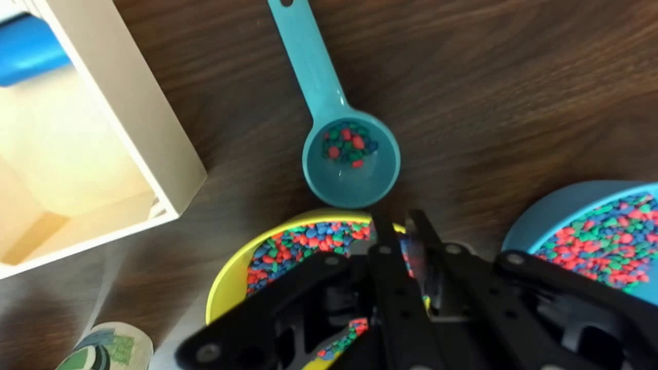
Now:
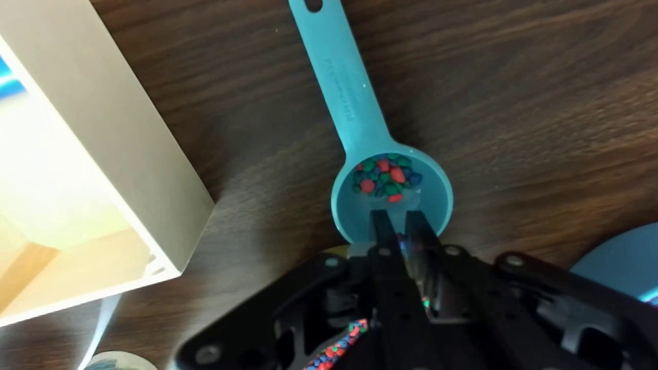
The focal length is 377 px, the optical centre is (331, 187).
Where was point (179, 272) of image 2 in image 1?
[177, 215]
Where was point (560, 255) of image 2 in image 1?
[502, 217]
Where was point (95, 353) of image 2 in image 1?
[95, 324]
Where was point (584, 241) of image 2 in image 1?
[520, 203]
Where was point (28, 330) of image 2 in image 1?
[34, 301]
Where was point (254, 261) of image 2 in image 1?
[240, 227]
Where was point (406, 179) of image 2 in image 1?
[366, 146]
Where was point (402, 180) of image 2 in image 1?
[362, 147]
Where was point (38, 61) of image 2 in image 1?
[76, 35]
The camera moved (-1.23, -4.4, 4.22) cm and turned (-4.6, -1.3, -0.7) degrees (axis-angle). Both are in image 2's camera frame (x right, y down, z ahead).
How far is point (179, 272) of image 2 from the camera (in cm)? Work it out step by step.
Match in image 1: (177, 215)
Lens distortion: small
With the camera's turn undone = (177, 215) rotated by (4.6, 1.3, 0.7) degrees = (187, 183)
Parallax in y = 183 − 272 = -89 px
Pixels from centre = 183 − 187 = -4 px
Depth = (focal length × move down − pixels from centre × move ahead) ÷ parallax = (377 × (-4.4) − (-4) × 4.22) ÷ (-89) = (-1658.8 − (-16.88)) ÷ (-89) = -1641.92 ÷ (-89) = 18.4 cm
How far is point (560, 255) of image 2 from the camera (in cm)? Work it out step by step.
Match in image 1: (502, 217)
Lens distortion: small
With the camera's turn undone = (502, 217) rotated by (4.6, 1.3, 0.7) degrees = (512, 189)
Parallax in y = 189 − 255 = -66 px
Pixels from centre = 189 − 187 = 2 px
Depth = (focal length × move down − pixels from centre × move ahead) ÷ parallax = (377 × (-4.4) − 2 × 4.22) ÷ (-66) = (-1658.8 − 8.44) ÷ (-66) = -1667.24 ÷ (-66) = 25.3 cm
